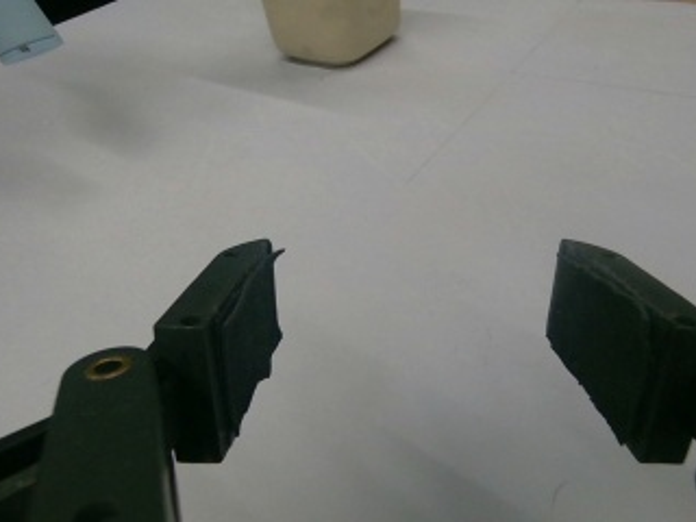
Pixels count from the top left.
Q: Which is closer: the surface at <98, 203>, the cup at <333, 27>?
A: the surface at <98, 203>
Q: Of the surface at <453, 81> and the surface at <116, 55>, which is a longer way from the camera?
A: the surface at <116, 55>
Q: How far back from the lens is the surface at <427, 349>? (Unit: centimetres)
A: 16.0 cm
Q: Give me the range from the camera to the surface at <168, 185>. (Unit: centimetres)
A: 26.1 cm
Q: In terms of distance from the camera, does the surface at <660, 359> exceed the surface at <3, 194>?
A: no
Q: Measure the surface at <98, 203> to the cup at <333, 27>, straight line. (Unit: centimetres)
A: 18.2 cm
